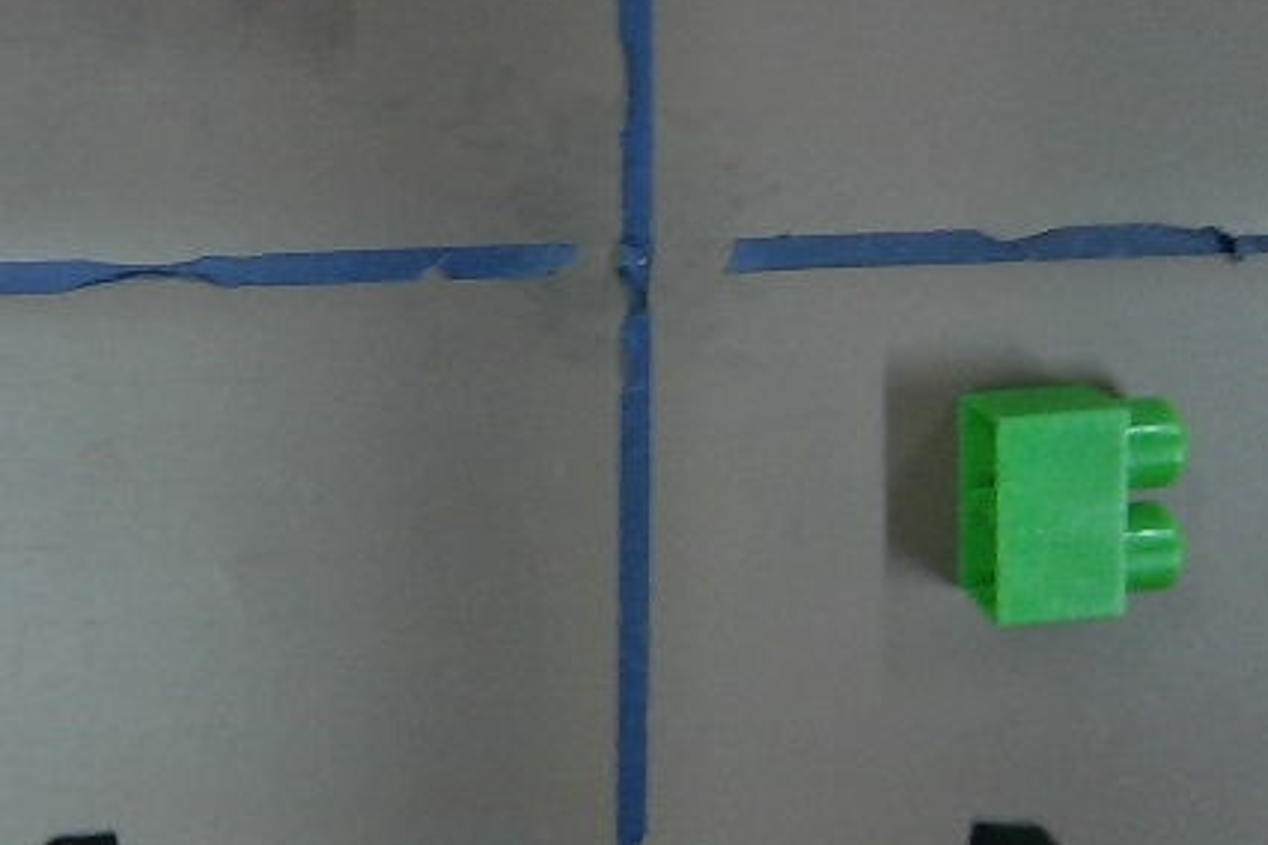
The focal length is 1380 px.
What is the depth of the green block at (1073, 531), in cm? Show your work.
True span ≈ 6.7 cm
Endpoints: (1073, 388), (1073, 620)
Span in the image = 620 - 388 = 232 px
Distance = focal length · true span / span in the image = 1380 · 6.7 / 232 = 39.9 cm
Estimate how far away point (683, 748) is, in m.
0.45
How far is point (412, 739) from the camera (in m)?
0.45
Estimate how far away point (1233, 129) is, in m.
0.40
